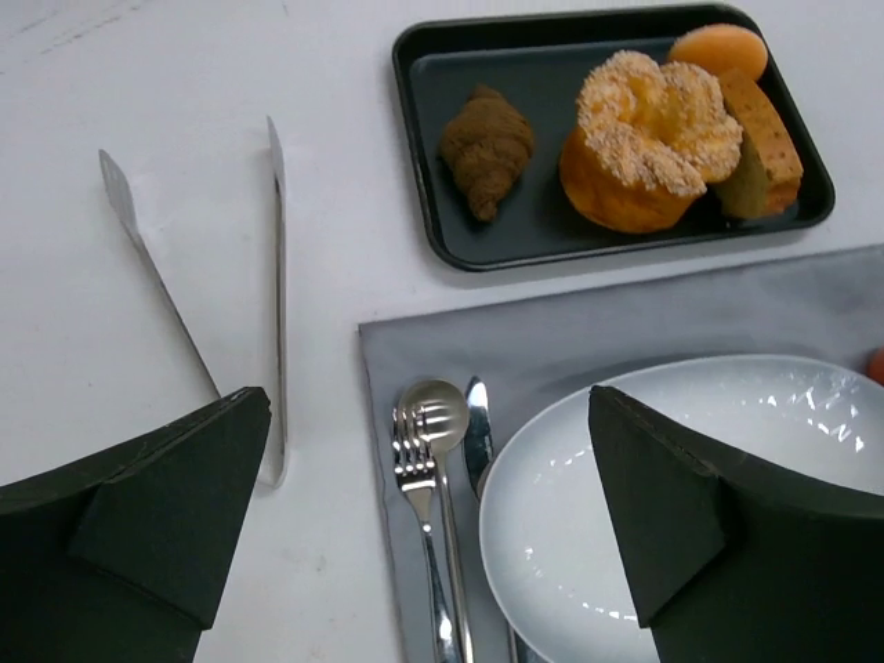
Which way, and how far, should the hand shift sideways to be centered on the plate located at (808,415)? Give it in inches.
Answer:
right by 10.4 inches
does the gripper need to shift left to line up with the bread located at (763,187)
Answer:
no
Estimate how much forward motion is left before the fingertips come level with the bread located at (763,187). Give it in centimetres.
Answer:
24.1 centimetres
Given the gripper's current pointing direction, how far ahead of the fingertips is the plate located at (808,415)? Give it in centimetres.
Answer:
11.5 centimetres
